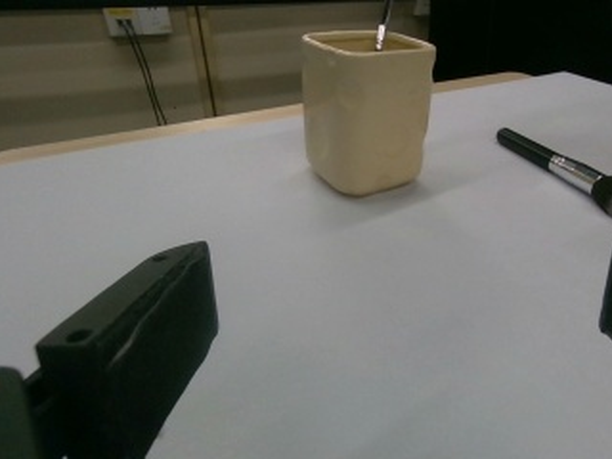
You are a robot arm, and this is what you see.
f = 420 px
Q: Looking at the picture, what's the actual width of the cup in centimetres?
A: The cup is roughly 9.4 centimetres across.
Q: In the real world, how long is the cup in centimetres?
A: Physically, the cup is about 13.6 centimetres in length.
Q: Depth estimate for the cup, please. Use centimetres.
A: From where the picture was taken, the cup is about 28.5 centimetres away.
